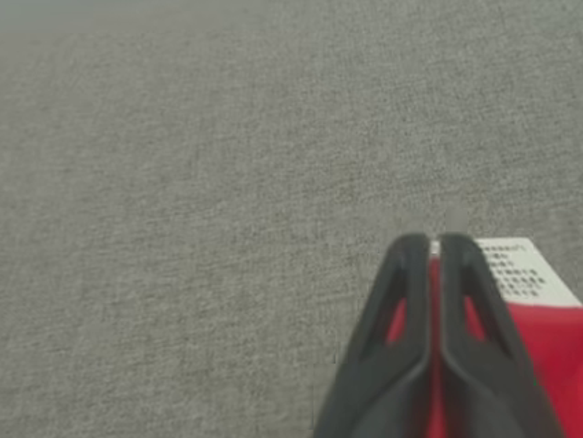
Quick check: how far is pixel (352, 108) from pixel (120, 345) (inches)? 3.8 inches
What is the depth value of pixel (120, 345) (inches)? 6.9 inches
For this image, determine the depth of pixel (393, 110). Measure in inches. 8.2 inches
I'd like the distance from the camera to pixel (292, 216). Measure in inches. 7.4 inches
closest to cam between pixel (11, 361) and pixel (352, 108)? pixel (11, 361)
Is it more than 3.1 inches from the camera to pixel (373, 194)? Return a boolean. true
